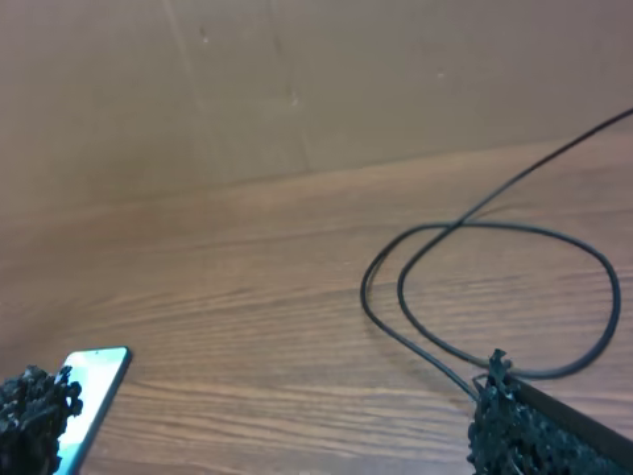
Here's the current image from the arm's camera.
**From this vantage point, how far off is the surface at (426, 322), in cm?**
37.9 centimeters.

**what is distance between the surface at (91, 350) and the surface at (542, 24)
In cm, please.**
61.9 centimeters.

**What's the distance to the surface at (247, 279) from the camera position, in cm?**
47.9 centimeters.

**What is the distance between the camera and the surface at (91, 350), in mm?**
435 millimeters.

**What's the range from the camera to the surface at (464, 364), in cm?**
33.8 centimeters.

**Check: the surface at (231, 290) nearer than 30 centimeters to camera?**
No.

